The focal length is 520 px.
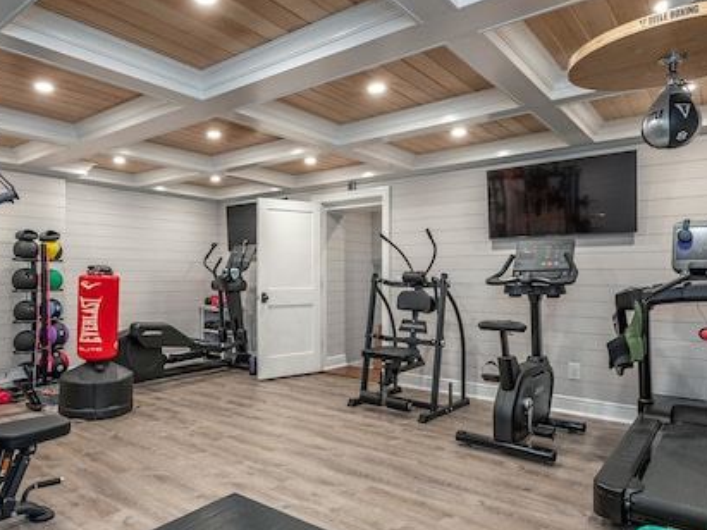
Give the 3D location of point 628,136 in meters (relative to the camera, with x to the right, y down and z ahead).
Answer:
(2.27, -1.07, 4.77)

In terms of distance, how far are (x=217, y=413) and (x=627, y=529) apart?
3.16 m

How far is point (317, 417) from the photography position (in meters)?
4.61

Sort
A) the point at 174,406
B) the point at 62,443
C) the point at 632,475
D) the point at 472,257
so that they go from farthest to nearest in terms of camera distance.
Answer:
the point at 472,257 > the point at 174,406 > the point at 62,443 > the point at 632,475

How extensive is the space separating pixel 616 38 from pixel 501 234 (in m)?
3.71

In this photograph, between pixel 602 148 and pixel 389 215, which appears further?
pixel 389 215

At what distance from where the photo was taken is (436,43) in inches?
107

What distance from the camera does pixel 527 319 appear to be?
17.4 ft

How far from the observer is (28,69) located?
309cm

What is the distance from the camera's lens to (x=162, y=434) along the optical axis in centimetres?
389

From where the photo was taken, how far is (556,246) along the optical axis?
4.52 meters

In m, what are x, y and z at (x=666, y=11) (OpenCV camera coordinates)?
(0.91, -0.75, 1.71)

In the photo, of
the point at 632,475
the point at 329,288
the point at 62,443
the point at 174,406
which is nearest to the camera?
the point at 632,475

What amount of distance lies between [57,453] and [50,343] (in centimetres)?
200

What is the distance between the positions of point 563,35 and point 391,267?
3.52m

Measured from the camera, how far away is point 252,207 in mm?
7309

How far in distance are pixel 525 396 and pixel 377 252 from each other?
189 inches

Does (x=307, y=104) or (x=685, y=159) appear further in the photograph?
(x=685, y=159)

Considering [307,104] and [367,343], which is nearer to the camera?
[307,104]

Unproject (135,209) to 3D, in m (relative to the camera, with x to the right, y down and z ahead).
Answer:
(-2.99, -0.77, 6.71)

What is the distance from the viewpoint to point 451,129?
4575mm

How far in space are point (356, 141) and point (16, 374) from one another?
4457 mm

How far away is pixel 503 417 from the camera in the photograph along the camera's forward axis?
3816mm
